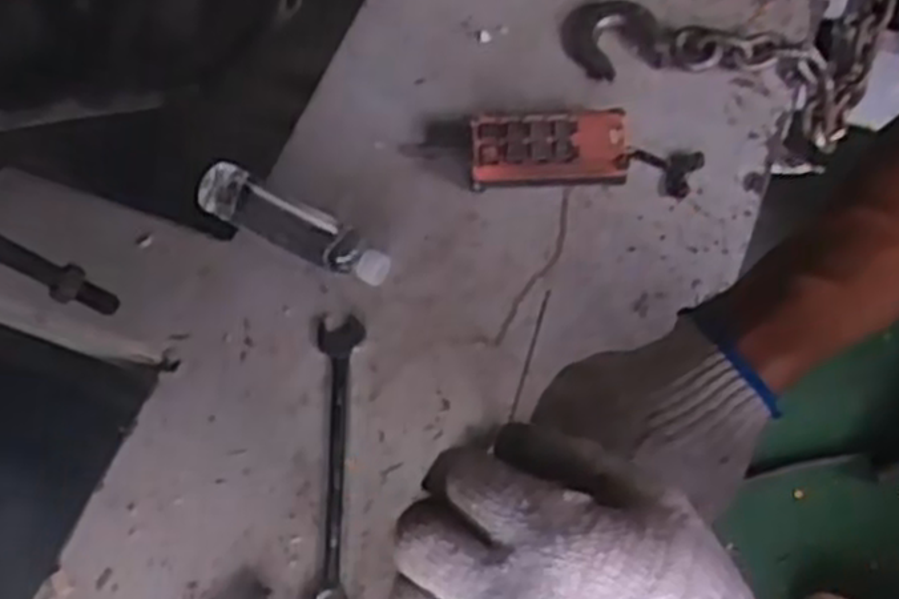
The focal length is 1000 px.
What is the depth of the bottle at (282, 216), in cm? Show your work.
Opposite edges: (202, 178), (388, 273)
True size ~ 21.3 cm
Size in the image = sqrt((388 - 202)**2 + (273 - 178)**2) = 209 px
Distance from the camera = focal length * true size / size in the image = 1000 * 21.3 / 209 = 101.9 cm
